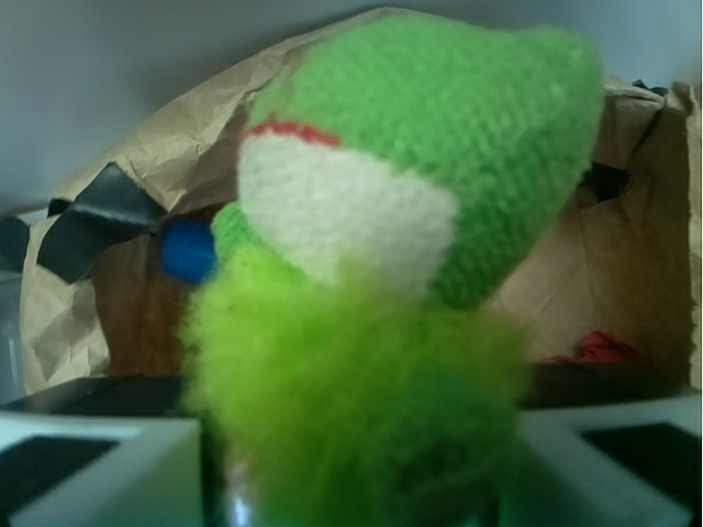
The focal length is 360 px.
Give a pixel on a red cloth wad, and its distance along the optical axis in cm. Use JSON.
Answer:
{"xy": [599, 348], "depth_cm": 16.1}

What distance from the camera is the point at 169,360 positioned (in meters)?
0.215

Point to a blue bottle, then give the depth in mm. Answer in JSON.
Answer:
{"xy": [189, 251], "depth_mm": 190}

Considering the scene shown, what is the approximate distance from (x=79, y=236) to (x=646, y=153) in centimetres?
18.4

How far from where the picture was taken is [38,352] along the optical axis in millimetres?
108

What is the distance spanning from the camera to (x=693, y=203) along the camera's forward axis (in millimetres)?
84

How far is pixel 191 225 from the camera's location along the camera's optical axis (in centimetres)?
19.3

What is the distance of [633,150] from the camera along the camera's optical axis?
12.0 cm

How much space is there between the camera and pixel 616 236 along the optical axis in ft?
0.581

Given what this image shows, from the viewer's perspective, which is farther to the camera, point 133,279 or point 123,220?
point 133,279

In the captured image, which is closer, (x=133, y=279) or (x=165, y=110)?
(x=165, y=110)

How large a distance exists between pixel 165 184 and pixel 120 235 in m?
0.021

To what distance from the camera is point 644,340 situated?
165 mm

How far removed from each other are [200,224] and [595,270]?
0.217 m

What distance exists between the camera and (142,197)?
0.364 feet

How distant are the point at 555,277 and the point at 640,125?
10.8cm

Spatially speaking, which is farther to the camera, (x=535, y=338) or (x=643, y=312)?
(x=535, y=338)

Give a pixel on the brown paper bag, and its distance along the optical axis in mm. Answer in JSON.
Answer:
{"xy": [143, 166], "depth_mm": 110}

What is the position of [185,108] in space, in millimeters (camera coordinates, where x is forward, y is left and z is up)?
(115, 48, 52)

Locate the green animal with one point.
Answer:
[386,298]

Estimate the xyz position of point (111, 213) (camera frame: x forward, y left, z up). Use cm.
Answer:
(10.7, 6.8, 1.7)
